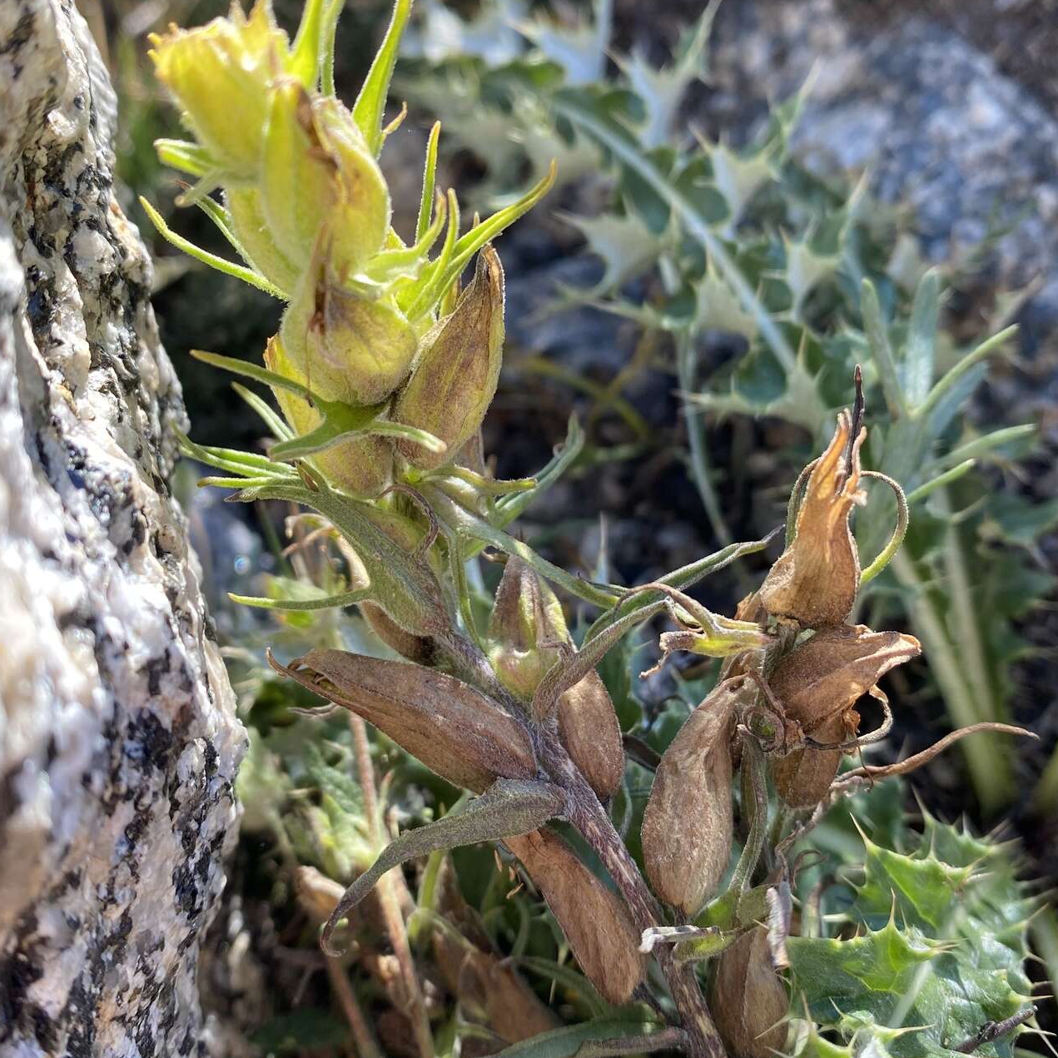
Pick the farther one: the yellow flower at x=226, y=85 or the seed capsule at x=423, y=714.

seed capsule

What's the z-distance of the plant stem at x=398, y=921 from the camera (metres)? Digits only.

0.17

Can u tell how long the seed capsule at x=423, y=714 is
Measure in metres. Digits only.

0.02

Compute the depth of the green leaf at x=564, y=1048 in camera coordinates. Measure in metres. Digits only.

0.15

